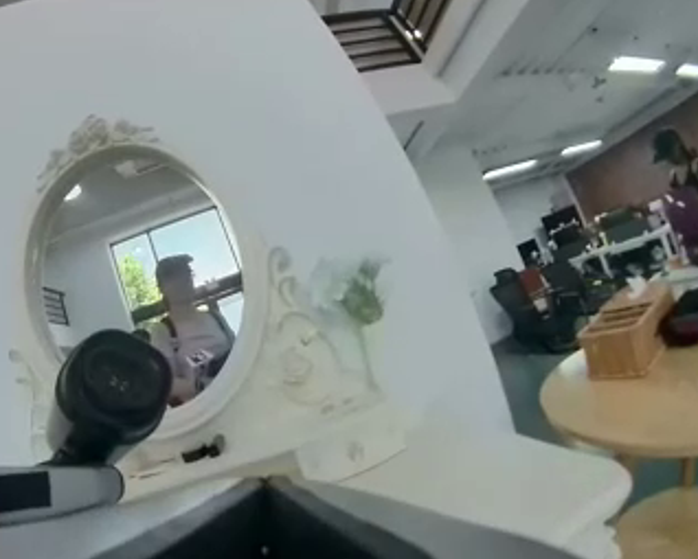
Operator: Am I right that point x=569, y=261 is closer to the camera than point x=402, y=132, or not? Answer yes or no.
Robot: no
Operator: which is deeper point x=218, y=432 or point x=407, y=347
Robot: point x=407, y=347
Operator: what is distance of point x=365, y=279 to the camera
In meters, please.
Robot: 0.606
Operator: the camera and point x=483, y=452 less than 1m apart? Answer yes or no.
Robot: yes
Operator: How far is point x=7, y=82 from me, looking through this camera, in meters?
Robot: 0.531
